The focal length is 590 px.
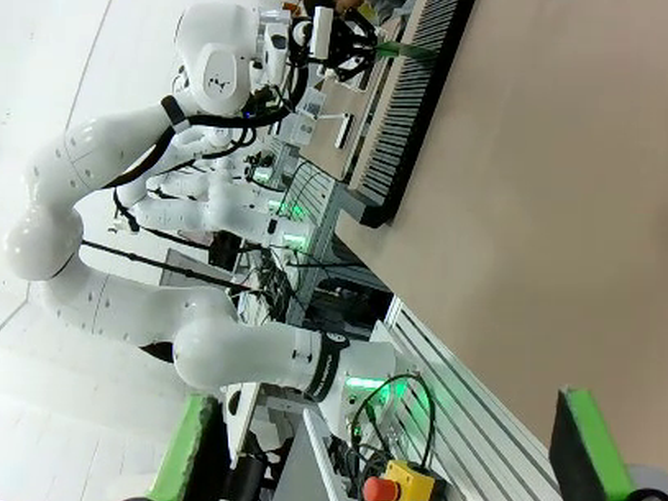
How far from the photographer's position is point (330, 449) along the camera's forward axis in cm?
115.3

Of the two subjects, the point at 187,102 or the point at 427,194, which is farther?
the point at 187,102

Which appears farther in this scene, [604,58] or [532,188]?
[532,188]

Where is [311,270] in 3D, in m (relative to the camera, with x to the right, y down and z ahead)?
(-0.081, 0.069, 2.079)

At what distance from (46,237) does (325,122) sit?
1.754 metres

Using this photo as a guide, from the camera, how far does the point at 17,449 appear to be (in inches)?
127.61

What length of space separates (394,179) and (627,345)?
54.7 centimetres

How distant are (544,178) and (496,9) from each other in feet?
1.119

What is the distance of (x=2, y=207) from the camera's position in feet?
15.664

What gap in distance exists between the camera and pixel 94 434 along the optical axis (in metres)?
3.749

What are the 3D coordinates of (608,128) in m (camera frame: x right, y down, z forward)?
(0.223, -0.099, 0.439)

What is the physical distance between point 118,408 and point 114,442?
1.454ft

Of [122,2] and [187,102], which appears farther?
[122,2]

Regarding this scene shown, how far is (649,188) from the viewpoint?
0.375 meters

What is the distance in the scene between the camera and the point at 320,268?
209.4 centimetres

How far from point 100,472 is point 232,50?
131.64 inches

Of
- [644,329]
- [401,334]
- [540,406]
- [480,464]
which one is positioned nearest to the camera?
[644,329]

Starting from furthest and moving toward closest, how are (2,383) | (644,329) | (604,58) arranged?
(2,383) > (604,58) > (644,329)

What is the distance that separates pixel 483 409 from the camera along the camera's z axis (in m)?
0.770

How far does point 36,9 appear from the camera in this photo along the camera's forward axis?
4310 millimetres

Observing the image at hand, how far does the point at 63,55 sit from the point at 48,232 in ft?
14.364

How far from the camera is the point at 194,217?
2104mm

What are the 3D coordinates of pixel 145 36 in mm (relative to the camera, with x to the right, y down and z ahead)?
(-1601, -1773, 4571)
